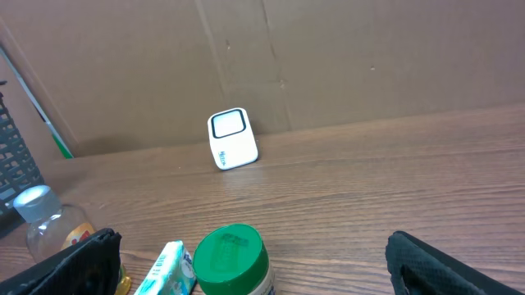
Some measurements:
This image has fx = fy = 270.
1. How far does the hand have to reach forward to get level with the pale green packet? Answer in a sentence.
Depth-wise, along the approach, the pale green packet lies in front of the fingers by 0.121 metres.
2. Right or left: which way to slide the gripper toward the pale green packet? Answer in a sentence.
Relative to the gripper, the pale green packet is on the left.
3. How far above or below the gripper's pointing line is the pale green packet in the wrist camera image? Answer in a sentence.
Measured in the wrist cam image, the pale green packet's vertical distance from the end effector's aim line is 0.168 metres down.
